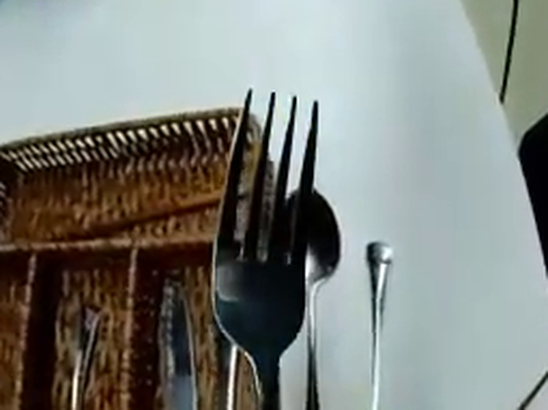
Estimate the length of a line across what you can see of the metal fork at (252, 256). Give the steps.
True span ≈ 2.7 cm
Opposite edges: (213, 254), (303, 260)
Apparent span = sqrt((303 - 213)^2 + (260 - 254)^2) = 90 px
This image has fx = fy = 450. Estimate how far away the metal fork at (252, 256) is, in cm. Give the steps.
Depth = focal length * true span / apparent span = 450 * 2.7 / 90 = 13.5 cm
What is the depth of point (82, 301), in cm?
31.5
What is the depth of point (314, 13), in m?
0.42
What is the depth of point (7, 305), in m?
0.32
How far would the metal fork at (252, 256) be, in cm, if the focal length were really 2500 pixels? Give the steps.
Depth = focal length * true span / apparent span = 2500 * 2.7 / 90 = 75.0 cm
